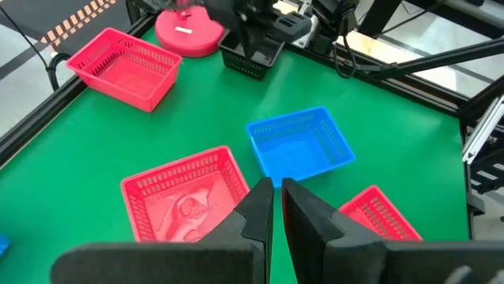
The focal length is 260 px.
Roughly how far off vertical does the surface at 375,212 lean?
14°
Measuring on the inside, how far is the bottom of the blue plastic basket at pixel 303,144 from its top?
5.5 cm
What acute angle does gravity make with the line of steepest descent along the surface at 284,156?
90°
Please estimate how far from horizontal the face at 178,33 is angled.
4°
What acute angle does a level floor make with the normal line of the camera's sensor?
59°
